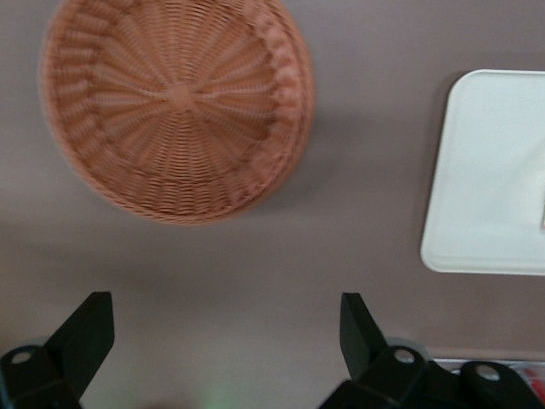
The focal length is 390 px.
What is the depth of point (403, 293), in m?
0.55
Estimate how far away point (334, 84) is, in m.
0.46
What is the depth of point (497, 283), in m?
0.54
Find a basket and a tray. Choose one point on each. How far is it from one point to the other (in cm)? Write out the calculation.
Basket: pixel (176, 84), depth ≈ 45.3 cm
Tray: pixel (495, 180), depth ≈ 48.8 cm
Offset across the image ≈ 41.2 cm
Depth offset = 48.8 − 45.3 = 3.5 cm
Total distance = √(offset across the image² + depth offset²) = √(41.2² + 3.5²) = 41.3 cm
